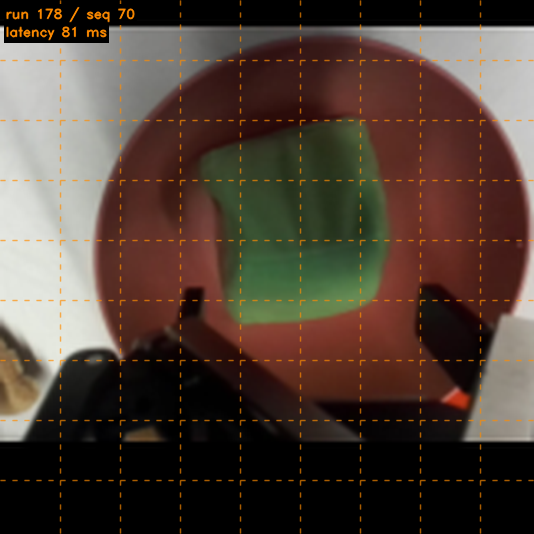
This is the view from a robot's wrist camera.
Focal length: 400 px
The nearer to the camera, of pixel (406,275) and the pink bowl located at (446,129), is the pink bowl located at (446,129).
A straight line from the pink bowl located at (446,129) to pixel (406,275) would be 7.7 centimetres long.
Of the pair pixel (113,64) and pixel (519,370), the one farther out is pixel (113,64).
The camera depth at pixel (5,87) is 17.7 centimetres.
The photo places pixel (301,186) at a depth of 16.4 centimetres.
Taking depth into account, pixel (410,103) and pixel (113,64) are 13.6 centimetres apart.
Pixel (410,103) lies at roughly 16.3 centimetres from the camera.
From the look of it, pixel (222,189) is 17.0 centimetres from the camera.
